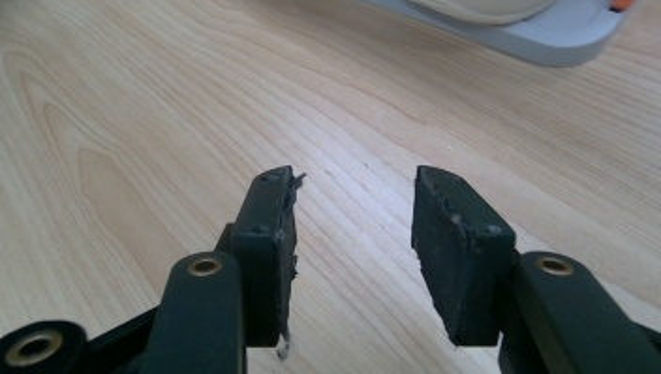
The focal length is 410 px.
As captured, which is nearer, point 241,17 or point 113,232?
point 113,232

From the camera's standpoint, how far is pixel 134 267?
0.188 m

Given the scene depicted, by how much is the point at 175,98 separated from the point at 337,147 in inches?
4.24

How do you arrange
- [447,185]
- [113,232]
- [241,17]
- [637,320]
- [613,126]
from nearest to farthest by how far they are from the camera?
[447,185]
[637,320]
[613,126]
[113,232]
[241,17]

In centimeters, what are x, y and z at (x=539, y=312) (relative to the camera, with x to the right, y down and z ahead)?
(3.1, 1.9, 6.1)

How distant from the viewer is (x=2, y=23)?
32.6cm

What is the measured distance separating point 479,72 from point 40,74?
0.289 meters

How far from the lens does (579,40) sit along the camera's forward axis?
18.0cm

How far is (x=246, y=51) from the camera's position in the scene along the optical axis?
24.2 centimetres

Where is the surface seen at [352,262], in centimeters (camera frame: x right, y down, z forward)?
(0.9, 3.0, 16.7)

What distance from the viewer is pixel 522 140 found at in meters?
0.176

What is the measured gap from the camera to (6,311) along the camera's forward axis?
19.3cm

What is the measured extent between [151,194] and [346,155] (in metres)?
0.102

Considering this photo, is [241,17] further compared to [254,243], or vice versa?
[241,17]

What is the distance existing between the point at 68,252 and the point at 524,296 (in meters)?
0.211

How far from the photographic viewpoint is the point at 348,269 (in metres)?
0.166

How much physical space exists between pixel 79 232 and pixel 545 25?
24.8 cm

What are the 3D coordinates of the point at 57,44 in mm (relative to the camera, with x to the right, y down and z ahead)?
(-202, -105, 292)

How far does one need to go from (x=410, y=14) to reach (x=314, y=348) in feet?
0.585

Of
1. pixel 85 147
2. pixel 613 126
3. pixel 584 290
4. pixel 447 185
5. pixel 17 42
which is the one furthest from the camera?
pixel 17 42

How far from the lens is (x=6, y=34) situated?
1.035 ft

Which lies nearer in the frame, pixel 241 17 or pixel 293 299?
pixel 293 299

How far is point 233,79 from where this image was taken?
0.763 feet
